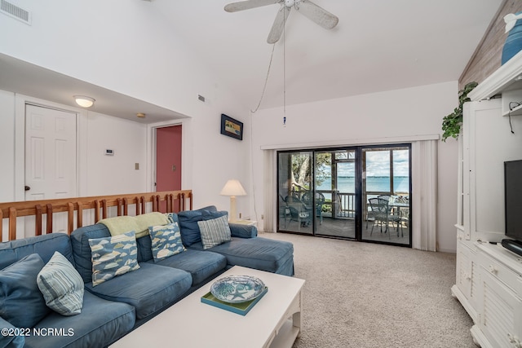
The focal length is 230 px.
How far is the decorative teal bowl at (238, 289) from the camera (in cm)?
162.1
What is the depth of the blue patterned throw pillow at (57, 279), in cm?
139.5
